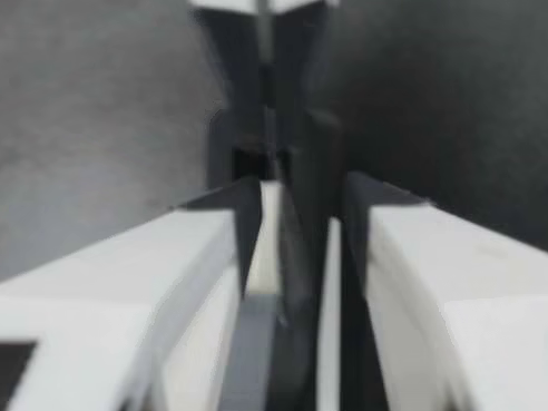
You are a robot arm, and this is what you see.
**What distance separates the spot at (x=313, y=180) from the camera in mm? Return JSON.**
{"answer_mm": 349}

**The spot at (x=317, y=392) further away than the spot at (x=78, y=128)? Return JSON.**
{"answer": false}

**How far from the camera would you say the spot at (x=264, y=382) is in mm? Return JSON.**
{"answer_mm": 327}

**What's the camera depth reading for the spot at (x=349, y=379) in mm? Return JSON.**
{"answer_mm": 348}

**Distance of the spot at (x=408, y=5) from the lens in mm? Return JSON.**
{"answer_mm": 403}

**From where this photo was taken, how far away is the spot at (x=486, y=30) in mm? Return JSON.**
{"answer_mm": 390}

